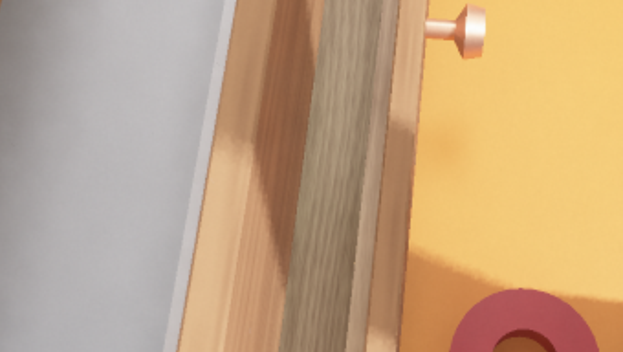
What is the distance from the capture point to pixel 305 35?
368mm

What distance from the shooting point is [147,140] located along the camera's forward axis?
0.402 metres

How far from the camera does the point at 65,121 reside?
408 mm

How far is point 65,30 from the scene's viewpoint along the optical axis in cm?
42.2

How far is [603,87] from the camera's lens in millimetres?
541

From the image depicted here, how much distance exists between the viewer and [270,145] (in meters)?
0.310

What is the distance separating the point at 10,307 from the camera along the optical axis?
38.4 cm
